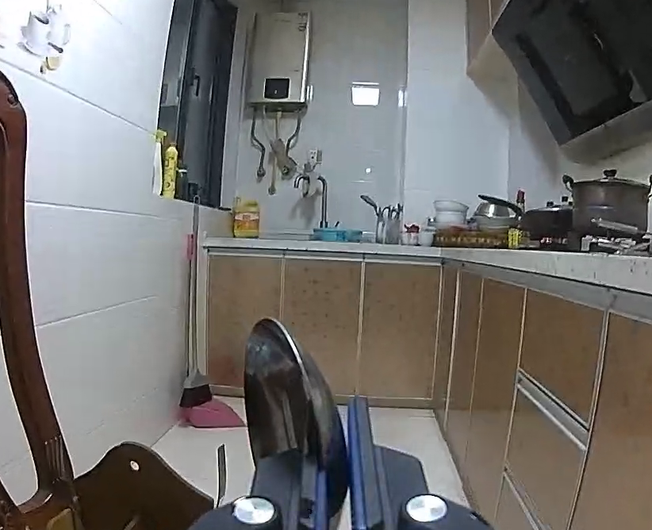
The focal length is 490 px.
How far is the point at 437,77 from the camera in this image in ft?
7.99

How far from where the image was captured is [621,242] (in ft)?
3.58

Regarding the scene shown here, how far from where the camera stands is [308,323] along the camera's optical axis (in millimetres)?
2363

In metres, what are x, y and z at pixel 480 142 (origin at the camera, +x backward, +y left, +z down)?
(-2.419, -0.803, -0.650)

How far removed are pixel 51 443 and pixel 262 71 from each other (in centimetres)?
264.6

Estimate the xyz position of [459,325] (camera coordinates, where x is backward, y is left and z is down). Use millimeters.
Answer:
(-1809, -510, 229)

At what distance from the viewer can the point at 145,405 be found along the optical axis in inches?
66.20

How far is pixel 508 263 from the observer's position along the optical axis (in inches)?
46.32

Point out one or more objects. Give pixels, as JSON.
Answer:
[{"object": "metal spoon", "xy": [288, 401]}]

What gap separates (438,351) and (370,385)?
38.2cm

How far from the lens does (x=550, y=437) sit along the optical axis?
0.83 meters

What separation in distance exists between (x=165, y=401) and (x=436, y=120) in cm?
189.3

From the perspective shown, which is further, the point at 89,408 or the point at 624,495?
the point at 89,408

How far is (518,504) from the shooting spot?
0.94 meters

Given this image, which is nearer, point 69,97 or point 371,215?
point 69,97

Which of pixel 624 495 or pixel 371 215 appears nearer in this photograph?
pixel 624 495

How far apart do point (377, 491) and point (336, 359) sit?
231.6 centimetres

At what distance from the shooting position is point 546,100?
176.2cm
